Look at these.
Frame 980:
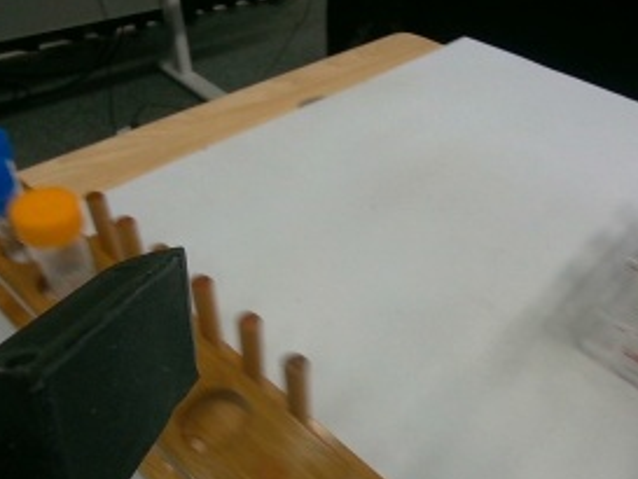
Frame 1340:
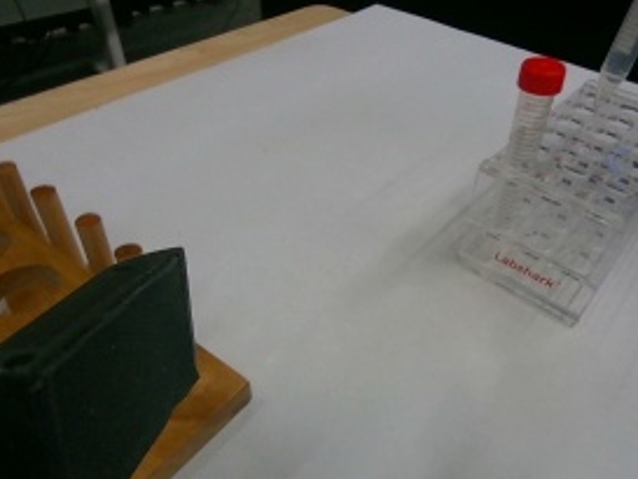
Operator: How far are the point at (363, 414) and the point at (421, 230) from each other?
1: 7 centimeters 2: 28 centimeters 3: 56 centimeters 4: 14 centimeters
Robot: 4
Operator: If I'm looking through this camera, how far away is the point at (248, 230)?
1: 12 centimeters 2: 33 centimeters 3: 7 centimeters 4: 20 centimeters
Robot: 2
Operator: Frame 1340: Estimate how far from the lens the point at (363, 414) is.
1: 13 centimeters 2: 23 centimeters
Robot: 2
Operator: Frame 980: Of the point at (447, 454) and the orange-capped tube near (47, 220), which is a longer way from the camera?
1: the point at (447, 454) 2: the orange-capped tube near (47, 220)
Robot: 1
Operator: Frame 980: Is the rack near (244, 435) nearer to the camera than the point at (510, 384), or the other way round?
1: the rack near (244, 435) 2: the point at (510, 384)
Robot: 1
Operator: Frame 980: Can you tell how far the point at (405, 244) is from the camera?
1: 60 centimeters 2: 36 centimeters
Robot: 2
